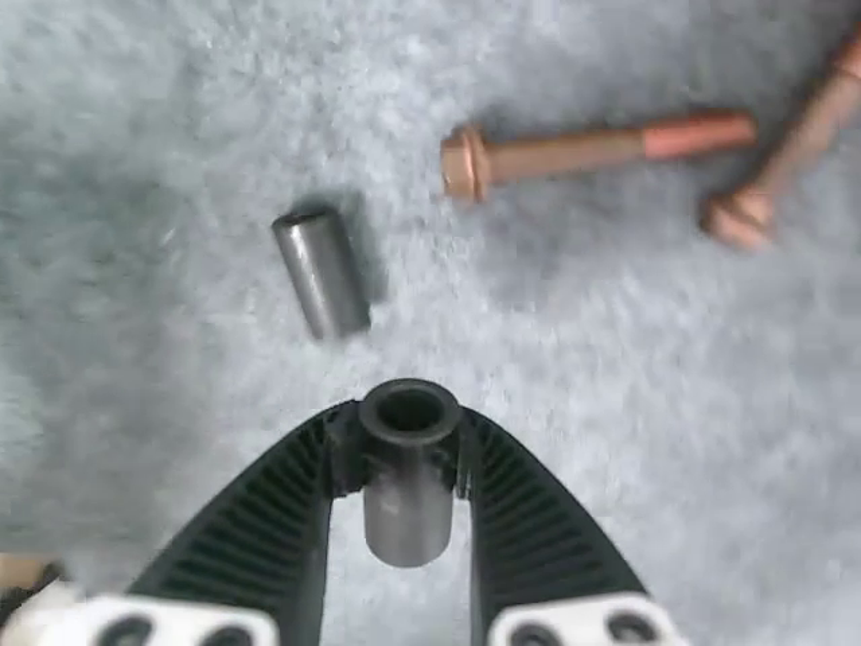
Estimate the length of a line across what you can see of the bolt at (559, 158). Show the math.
Physical size ≈ 7.2 cm
Edge pixels: (441, 165), (718, 149)
Size in the image = √((718 − 441)² + (165 − 149)²) = 277 px
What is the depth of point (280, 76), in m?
0.146
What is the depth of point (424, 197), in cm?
16.2
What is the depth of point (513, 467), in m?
0.111
